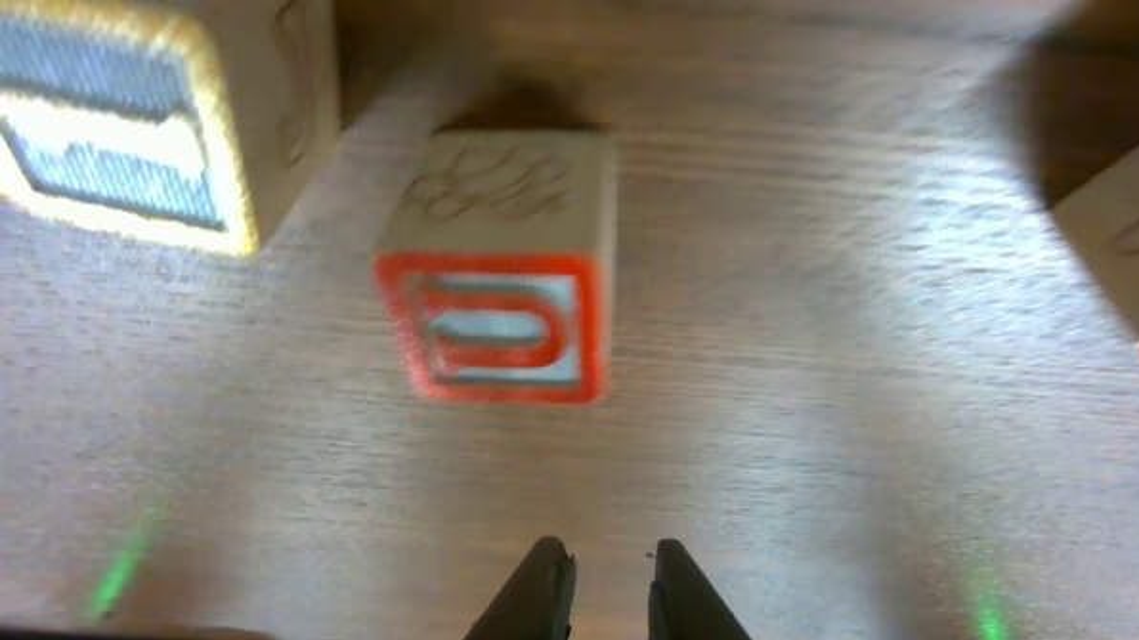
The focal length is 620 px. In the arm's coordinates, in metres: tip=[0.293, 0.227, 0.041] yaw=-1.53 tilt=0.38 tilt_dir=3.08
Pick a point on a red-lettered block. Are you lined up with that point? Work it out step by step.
Red-lettered block: at (494, 264)
Where the gripper would land: (616, 334)
Offset right in the picture ~ -0.014 m
Offset up in the picture ~ 0.042 m
Picture right, in the arm's axes = (cos(yaw), sin(yaw)) = (cos(-1.53), sin(-1.53)) = (0.041, -0.999)
Picture up, in the arm's axes = (-sin(yaw), cos(yaw)) = (0.999, 0.041)
Move = offset right * picture right + offset up * picture up = -0.014 * (0.041, -0.999) + 0.042 * (0.999, 0.041) = (0.041, 0.016) m
Target = tip + move = (0.293, 0.227) + (0.041, 0.016) = (0.334, 0.243) m
Distance to move = sqrt(0.041**2 + 0.016**2) = 0.044 m
Lined up (within 0.02 m)? 0.044 >= 0.02, so no
